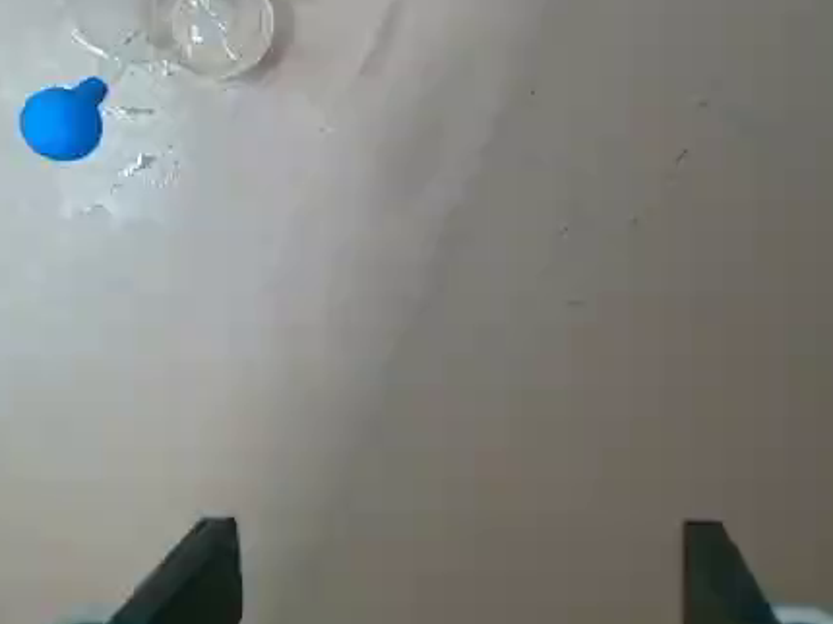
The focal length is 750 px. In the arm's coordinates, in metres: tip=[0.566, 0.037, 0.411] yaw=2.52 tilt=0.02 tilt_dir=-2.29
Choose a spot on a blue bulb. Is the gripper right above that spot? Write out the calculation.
Blue bulb: at (61, 117)
Where the gripper would land: (497, 287)
Gap right in the image ≈ -0.197 m
Gap up in the image ≈ 0.107 m
Image right, in the arm's axes = (cos(yaw), sin(yaw)) = (cos(2.52), sin(2.52)) = (-0.813, 0.582)
Image up, in the arm's axes = (-sin(yaw), cos(yaw)) = (-0.582, -0.813)
Move = gap right * image right + gap up * image up = -0.197 * (-0.813, 0.582) + 0.107 * (-0.582, -0.813) = (0.098, -0.202) m
Goal = tip + move = (0.566, 0.037) + (0.098, -0.202) = (0.664, -0.165) m
Length of the move = sqrt(0.098^2 + (-0.202)^2) = 0.225 m
Lined up (within 0.02 m)? 0.225 >= 0.02, so no
